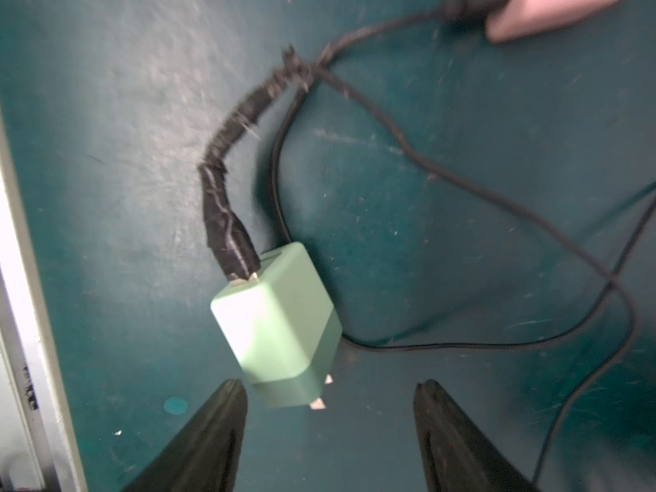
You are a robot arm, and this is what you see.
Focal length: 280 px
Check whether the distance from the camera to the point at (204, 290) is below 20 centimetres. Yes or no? Yes
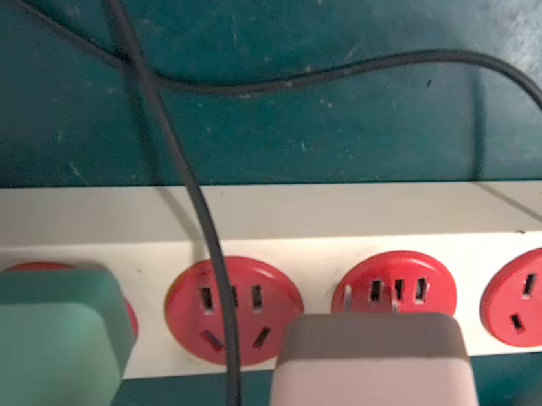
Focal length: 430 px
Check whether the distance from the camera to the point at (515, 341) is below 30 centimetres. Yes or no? Yes
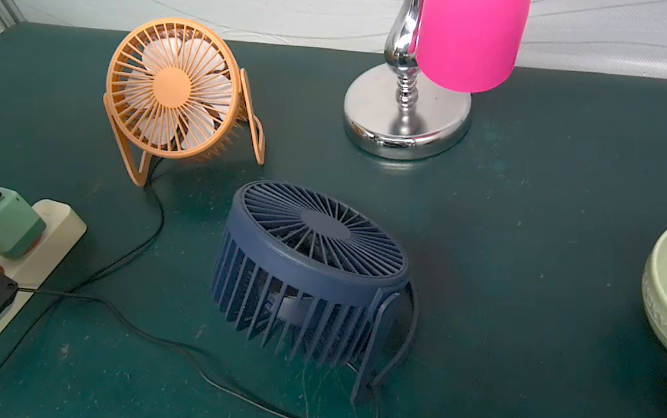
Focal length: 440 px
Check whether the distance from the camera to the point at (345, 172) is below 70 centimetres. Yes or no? Yes
